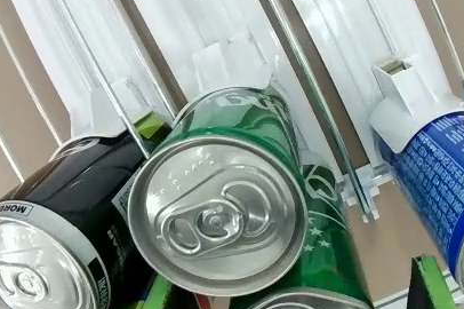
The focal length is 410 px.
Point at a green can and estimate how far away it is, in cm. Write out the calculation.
Position in the image: (218, 206)
Endpoints: (129, 206), (300, 182)
Apparent size = √((300 - 129)² + (206 - 182)²) = 173 px
Actual size ≈ 4.8 cm
Depth = focal length × actual size / apparent size = 410 × 4.8 / 173 = 11.4 cm
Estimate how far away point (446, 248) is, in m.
0.120
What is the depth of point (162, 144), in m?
0.112
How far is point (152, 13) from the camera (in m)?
0.224
